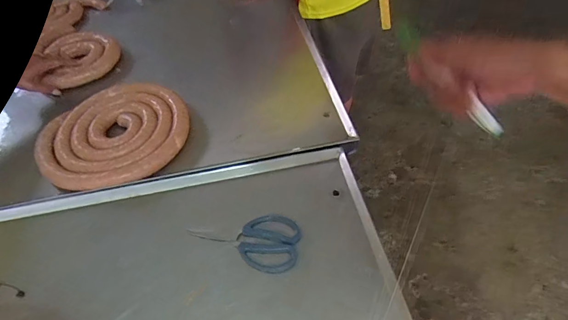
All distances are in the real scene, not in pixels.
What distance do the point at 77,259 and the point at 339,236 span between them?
432 millimetres

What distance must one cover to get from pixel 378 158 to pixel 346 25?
30.84 inches

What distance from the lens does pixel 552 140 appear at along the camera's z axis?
168.7 centimetres

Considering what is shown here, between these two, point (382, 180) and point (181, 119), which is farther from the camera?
point (382, 180)

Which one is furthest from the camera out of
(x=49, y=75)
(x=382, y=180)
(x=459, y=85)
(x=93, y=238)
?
(x=382, y=180)

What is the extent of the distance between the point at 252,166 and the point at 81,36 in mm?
628

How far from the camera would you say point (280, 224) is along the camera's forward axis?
2.052 ft

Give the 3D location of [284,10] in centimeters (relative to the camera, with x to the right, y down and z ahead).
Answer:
(0.2, -42.7, 104.0)

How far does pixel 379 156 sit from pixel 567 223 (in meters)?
0.794

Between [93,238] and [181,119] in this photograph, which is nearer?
[93,238]

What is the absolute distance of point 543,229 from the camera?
147.5 centimetres

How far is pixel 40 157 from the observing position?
2.373 ft

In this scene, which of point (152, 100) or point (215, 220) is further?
point (152, 100)

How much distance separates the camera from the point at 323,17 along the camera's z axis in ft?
3.491

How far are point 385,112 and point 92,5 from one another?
55.46 inches

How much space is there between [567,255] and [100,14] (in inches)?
72.55

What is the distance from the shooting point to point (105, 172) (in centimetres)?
67.7

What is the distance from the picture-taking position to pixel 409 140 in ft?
6.029

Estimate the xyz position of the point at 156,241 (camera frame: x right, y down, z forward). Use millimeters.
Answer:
(-213, 135, 608)

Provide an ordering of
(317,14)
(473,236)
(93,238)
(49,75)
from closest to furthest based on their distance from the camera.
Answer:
(93,238) < (49,75) < (317,14) < (473,236)

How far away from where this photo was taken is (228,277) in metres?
0.576

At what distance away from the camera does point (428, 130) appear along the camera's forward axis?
184.4 cm

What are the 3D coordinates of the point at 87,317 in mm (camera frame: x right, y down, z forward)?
(-291, 233, 538)
